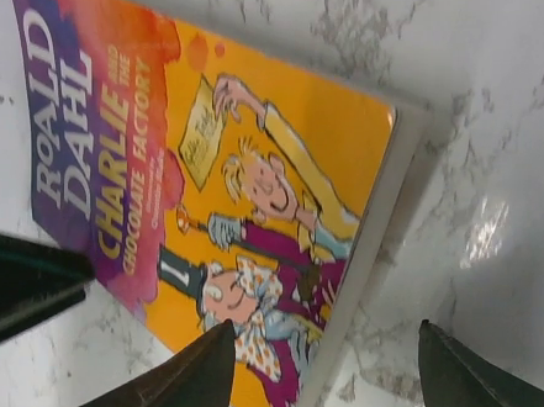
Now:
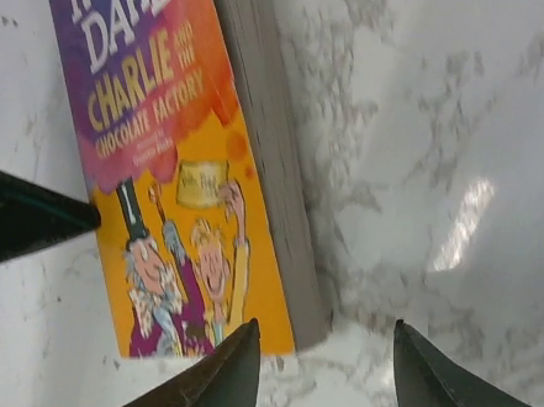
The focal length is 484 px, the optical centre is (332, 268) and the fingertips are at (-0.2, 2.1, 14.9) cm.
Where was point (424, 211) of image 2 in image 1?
[444, 260]
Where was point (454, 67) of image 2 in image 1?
[461, 107]
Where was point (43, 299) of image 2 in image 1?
[54, 374]
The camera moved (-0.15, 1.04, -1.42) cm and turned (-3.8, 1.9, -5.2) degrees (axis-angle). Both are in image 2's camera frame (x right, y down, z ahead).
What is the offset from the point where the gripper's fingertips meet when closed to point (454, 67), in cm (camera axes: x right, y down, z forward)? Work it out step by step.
In image 1: (461, 107)
Lens distortion: small
Corrected for the turn = (461, 107) rotated by (3.8, -1.9, 5.2) degrees = (463, 84)
Disparity in y = 84 - 67 = 17 px
Pixels from centre = 84 - 268 = -184 px
Depth = (focal length × move down - pixels from centre × move ahead) / disparity = (484 × 1.04 - (-184) × (-1.42)) / 17 = (503.36 - 261.28) / 17 = 242.08 / 17 = 14.2 cm
Right of the camera = (x - centre x) × depth / focal length = (454 - 332) × 14.2 / 484 = 3.6 cm
Down from the camera = (y - centre y) × depth / focal length = (67 - 268) × 14.2 / 484 = -5.9 cm
Offset = (right, down, depth) - fingertips = (3.6, -5.9, 14.2) - (-0.2, 2.1, 14.9) = (3.8, -8.0, -0.7) cm
Between the fingers? no
